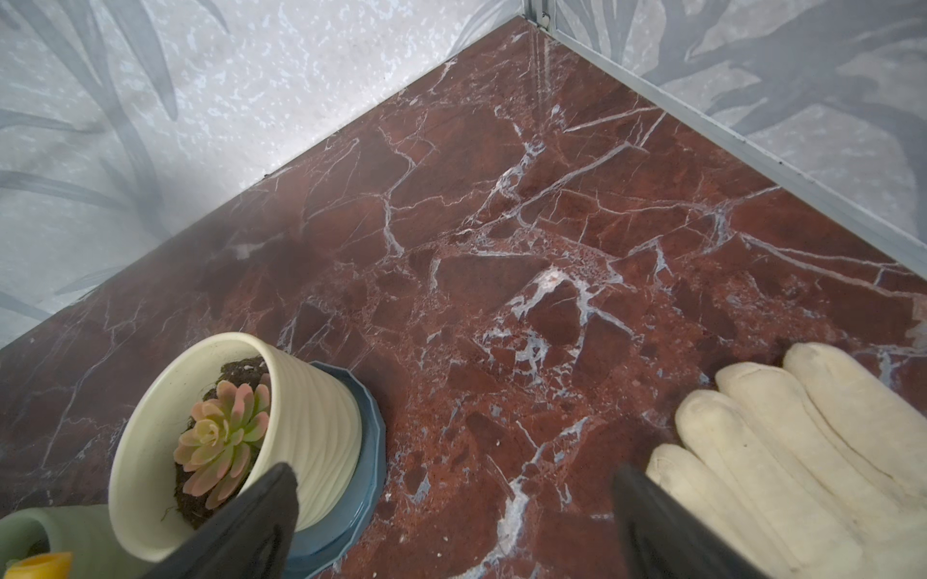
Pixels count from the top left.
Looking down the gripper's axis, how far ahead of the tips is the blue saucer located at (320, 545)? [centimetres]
Around 6.2 cm
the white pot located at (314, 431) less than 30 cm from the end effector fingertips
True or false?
True
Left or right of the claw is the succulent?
Left
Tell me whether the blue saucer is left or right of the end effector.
Left
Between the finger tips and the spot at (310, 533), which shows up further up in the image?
The finger tips
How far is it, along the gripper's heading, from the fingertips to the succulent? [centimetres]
Around 5.7 cm
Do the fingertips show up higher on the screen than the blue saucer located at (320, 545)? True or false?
True
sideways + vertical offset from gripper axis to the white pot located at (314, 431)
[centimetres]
Left 8.0 cm, then down 6.1 cm
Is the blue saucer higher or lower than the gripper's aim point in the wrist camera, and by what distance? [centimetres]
Down 15.3 cm
